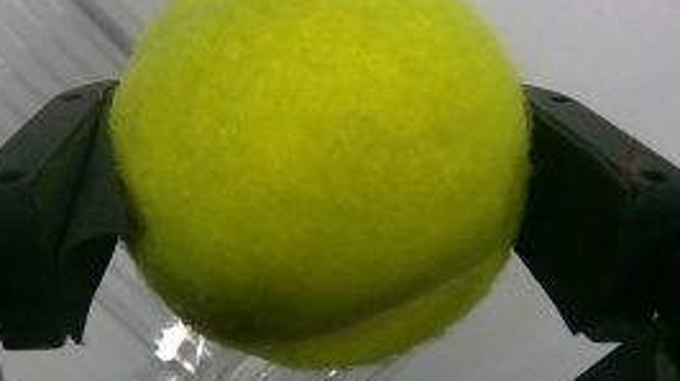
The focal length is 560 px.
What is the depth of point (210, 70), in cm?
8.1
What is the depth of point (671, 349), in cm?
7.3
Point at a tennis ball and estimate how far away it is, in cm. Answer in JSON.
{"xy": [320, 124], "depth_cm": 7.5}
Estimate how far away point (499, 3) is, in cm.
22.0
